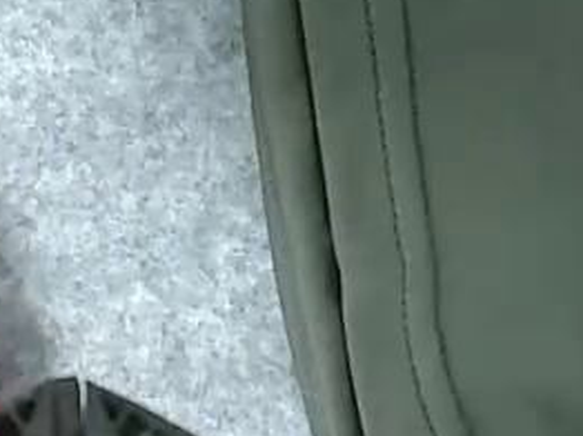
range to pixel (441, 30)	188 mm
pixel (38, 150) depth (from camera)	190 mm
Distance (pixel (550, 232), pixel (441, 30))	44 mm
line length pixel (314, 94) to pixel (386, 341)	48 mm
